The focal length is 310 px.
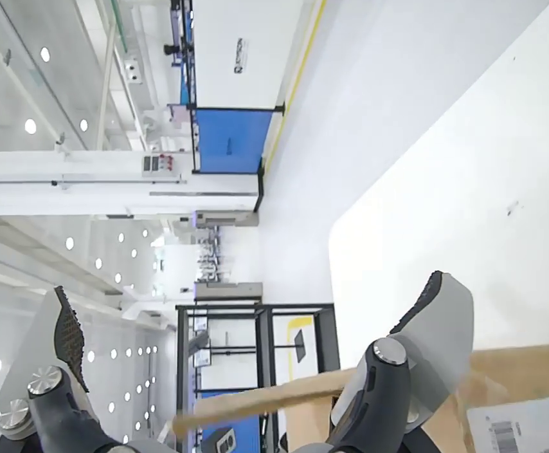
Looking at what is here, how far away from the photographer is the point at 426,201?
1.261ft

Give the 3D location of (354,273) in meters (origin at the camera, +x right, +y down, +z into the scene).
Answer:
(0.141, 0.087, 0.560)

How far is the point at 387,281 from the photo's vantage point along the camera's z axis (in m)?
0.458

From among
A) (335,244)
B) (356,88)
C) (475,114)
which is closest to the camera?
(475,114)

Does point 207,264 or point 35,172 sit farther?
point 207,264

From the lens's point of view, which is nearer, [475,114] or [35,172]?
[475,114]

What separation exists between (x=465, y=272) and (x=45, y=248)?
5.410 meters

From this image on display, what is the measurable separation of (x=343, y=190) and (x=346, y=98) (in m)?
0.622

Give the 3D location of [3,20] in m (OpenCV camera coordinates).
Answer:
(-2.895, -2.243, 3.142)

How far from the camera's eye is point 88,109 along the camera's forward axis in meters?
4.805

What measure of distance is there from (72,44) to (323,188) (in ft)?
14.037

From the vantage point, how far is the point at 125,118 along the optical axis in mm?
5134

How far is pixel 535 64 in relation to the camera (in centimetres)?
25.7

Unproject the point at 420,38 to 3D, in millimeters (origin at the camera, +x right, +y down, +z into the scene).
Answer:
(647, -832, 1472)

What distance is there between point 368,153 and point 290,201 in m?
1.703

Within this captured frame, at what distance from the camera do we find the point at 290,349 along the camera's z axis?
283.3 centimetres

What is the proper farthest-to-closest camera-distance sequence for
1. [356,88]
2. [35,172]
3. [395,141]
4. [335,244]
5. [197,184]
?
[197,184] > [35,172] > [356,88] > [395,141] > [335,244]

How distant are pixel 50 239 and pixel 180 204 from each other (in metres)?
2.072

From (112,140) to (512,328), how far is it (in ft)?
19.571

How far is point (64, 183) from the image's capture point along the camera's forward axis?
3884 mm

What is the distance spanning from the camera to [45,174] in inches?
144.82

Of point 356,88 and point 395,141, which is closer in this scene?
point 395,141

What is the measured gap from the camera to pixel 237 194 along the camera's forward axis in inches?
192.80
